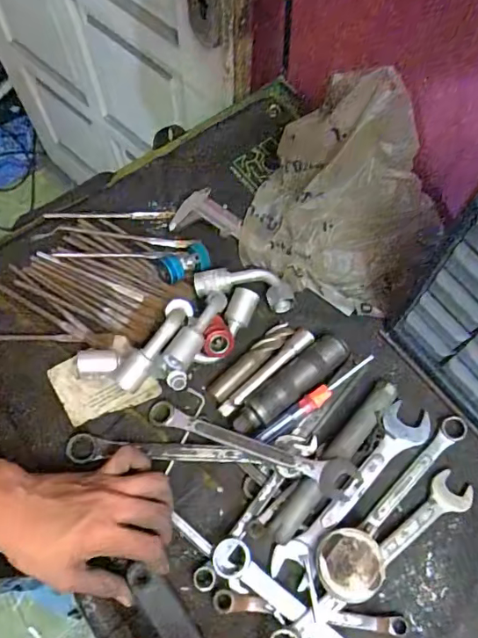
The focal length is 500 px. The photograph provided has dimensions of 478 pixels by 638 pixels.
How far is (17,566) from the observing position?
0.378 metres

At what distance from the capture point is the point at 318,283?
523 millimetres

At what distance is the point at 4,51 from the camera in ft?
3.783

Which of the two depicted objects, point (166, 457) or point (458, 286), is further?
point (166, 457)

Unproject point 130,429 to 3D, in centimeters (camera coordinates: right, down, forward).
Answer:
(-10.3, 10.5, 47.5)

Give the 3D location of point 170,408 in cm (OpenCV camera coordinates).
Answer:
(-6.6, 8.6, 48.0)

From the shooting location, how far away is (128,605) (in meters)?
0.414

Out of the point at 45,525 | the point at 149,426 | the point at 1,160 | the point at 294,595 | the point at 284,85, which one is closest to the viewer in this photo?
the point at 45,525

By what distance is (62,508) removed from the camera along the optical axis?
1.271 ft

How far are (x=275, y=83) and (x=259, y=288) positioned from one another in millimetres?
270

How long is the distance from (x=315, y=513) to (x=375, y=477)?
2.59 inches

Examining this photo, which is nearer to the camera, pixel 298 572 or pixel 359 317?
pixel 298 572

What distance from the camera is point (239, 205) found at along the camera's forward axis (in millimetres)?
575

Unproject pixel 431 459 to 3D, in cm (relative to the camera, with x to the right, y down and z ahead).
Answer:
(18.1, 13.1, 46.8)

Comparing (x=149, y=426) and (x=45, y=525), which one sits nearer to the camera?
(x=45, y=525)

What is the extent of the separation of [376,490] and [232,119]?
45.0 centimetres

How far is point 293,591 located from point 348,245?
1.092 ft

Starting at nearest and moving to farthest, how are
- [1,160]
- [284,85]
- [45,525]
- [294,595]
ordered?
1. [45,525]
2. [294,595]
3. [284,85]
4. [1,160]

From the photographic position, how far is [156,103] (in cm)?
83.5

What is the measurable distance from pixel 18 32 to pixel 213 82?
0.619 m

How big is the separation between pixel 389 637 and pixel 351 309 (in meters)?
0.291

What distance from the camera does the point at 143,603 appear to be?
42.0cm

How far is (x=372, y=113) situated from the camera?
467 millimetres
